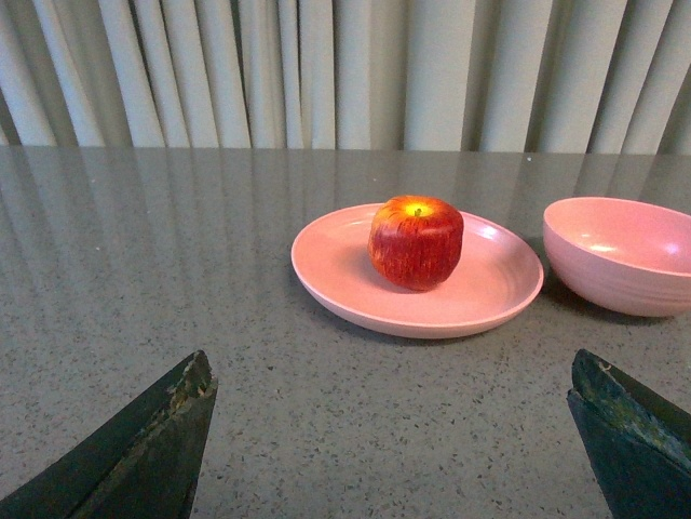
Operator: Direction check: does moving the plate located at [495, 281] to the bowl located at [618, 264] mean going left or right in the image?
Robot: right
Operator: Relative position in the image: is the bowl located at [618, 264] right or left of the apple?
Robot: right
